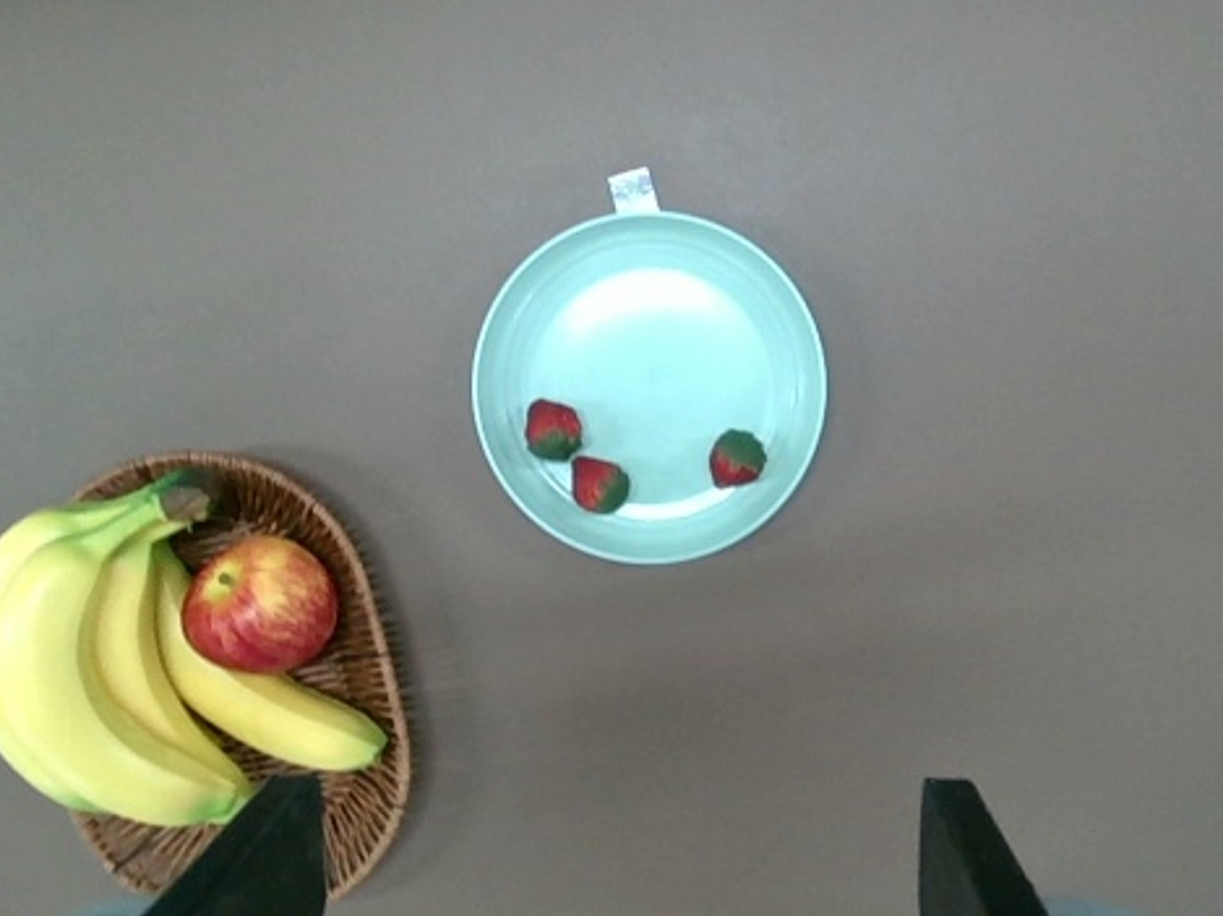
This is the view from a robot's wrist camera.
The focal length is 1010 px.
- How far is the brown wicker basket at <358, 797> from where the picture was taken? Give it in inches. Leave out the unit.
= 23.2
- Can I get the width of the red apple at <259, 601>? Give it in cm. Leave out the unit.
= 7.6
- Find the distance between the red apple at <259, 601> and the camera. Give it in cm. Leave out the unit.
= 52.5
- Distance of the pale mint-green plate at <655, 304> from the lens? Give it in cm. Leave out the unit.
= 57.8
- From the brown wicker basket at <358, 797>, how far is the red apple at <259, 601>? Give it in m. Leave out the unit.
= 0.145
